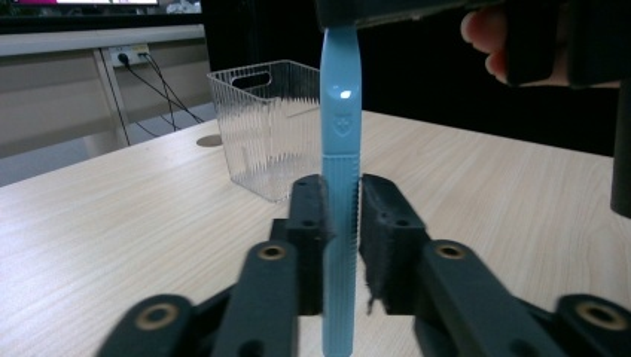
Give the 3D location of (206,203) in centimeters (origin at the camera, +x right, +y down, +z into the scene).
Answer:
(-11.1, 2.5, 32.7)

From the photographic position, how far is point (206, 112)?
70.85 inches

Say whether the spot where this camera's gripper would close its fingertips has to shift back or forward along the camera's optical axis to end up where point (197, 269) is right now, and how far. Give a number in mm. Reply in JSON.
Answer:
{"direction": "forward", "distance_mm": 131}

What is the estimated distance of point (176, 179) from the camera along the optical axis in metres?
0.371

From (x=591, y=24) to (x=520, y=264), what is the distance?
0.612 ft

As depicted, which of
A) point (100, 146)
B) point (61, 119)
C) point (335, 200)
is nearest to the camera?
point (335, 200)

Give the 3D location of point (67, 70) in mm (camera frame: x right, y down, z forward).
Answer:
(-977, -426, 1261)

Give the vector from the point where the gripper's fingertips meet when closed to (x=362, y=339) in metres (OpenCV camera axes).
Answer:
(0.018, 0.089, 0.079)

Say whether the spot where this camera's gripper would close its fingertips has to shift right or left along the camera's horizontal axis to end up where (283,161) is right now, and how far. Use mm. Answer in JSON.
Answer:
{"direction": "left", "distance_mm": 40}

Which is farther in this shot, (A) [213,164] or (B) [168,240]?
(A) [213,164]

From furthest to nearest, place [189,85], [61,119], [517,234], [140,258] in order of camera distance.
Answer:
1. [189,85]
2. [61,119]
3. [517,234]
4. [140,258]

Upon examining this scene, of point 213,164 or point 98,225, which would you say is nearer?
point 98,225

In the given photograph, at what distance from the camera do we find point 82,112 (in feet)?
4.421

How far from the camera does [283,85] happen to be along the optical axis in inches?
15.00

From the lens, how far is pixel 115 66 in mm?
1379

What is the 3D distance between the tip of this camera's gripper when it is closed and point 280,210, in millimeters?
205

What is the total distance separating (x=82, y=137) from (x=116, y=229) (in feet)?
4.549

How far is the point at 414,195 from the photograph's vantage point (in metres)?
0.337

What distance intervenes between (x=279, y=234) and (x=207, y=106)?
1.859 m

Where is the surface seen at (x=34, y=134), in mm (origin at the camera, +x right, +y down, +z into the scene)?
(-1087, -171, 1239)

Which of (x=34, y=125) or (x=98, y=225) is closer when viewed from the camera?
(x=98, y=225)

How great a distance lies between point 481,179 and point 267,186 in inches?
9.50

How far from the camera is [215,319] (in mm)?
65

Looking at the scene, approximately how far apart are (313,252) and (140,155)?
1.400 feet

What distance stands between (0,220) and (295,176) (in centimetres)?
27.8

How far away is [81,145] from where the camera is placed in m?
1.403

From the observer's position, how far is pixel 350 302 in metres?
0.098
